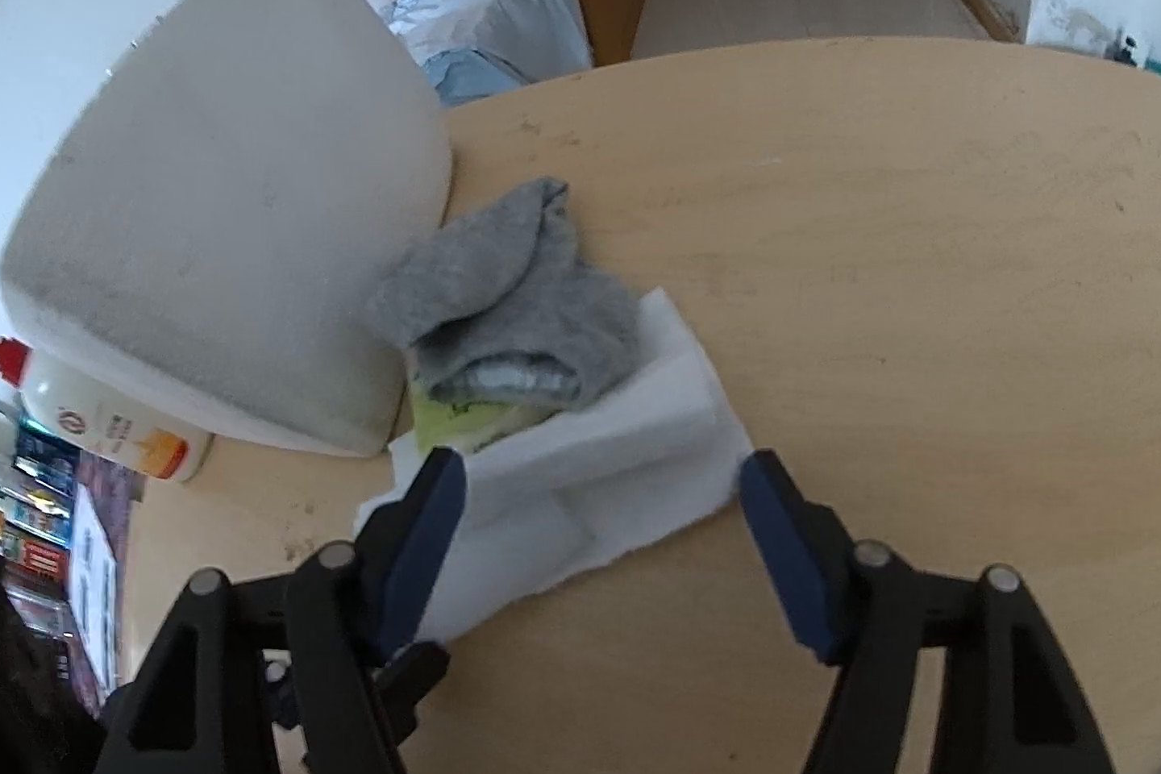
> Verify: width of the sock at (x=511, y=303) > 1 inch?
Yes
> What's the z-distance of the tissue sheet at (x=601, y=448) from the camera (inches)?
4.7
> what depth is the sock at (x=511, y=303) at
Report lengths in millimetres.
149
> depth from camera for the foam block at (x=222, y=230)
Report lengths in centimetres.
11.1
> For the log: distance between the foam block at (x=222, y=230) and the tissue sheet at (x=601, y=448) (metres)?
0.126
